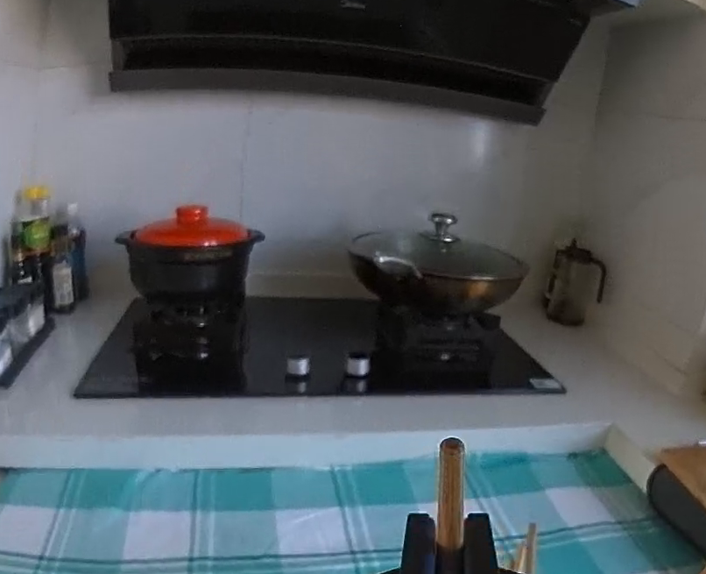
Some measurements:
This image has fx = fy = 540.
Let me know the depth of the surface at (x=634, y=312). Answer in centimetres. Just the number.
Answer: 99.5
How far away does the wooden chopstick at (x=449, y=477) sit from the point where this was shot? Answer in centimetres. Just the number.
Answer: 13.3
depth from camera for the lidded wok at (x=438, y=272)
Answer in centimetres. Just the number.
Answer: 80.4
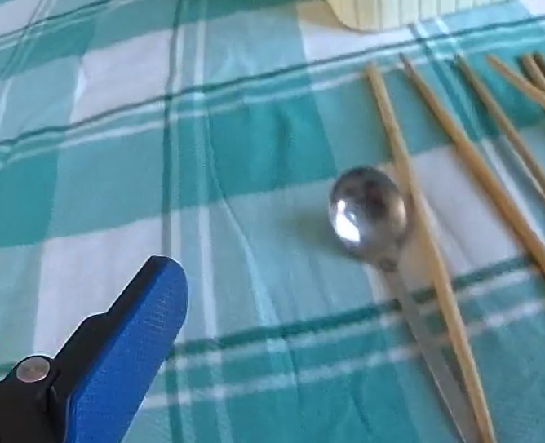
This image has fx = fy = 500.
Let me know the depth of the metal spoon at (x=392, y=259). Answer in centimetres. Just the number.
Answer: 22.8
How far away does the surface at (x=544, y=394) sit from the point where this was shot? Answer in centimetres. Just the number.
Answer: 17.5
depth from camera for the surface at (x=537, y=232)
Answer in centimetres. Just the number.
Answer: 21.6
